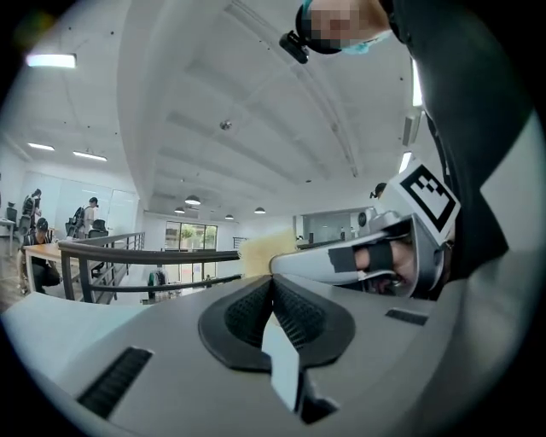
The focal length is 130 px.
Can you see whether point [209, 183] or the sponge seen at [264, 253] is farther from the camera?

It's point [209, 183].

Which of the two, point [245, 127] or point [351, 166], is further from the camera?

It's point [351, 166].

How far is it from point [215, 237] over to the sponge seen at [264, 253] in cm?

Approximately 653 centimeters.

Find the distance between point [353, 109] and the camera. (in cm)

Estimated at 192 centimeters.

